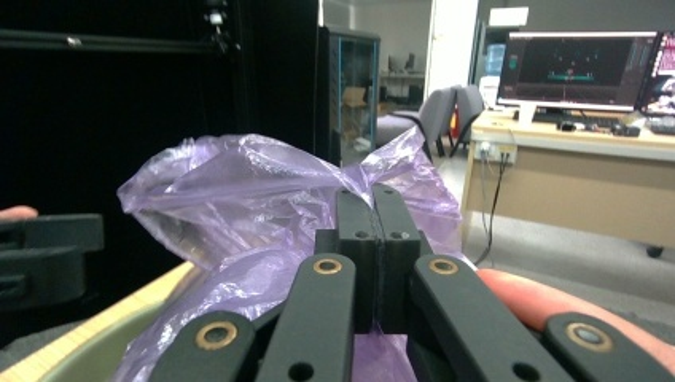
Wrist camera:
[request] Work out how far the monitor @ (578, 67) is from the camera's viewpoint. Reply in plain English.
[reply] In this image, the depth of the monitor @ (578, 67) is roughly 5.3 ft.
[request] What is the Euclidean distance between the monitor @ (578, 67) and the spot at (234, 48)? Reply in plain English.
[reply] The Euclidean distance from the monitor @ (578, 67) to the spot at (234, 48) measures 5.1 ft.
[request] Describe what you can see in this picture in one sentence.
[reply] A black two-jaw gripper pinches a translucent purple plastic bag in an office-like room, with a desk holding computer screens on the right, chairs in the background and a dark area on the left.
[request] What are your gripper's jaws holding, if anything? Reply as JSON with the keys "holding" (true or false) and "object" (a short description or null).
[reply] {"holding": true, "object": "thin translucent purple plastic bag"}
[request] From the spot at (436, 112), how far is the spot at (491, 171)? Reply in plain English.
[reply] Measured in 3D, the distance from the spot at (436, 112) to the spot at (491, 171) is 6.4 ft.
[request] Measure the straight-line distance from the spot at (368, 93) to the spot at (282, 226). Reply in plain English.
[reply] Between the spot at (368, 93) and the spot at (282, 226), the distance is 6.3 ft.
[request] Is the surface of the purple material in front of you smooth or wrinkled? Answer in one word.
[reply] Wrinkled
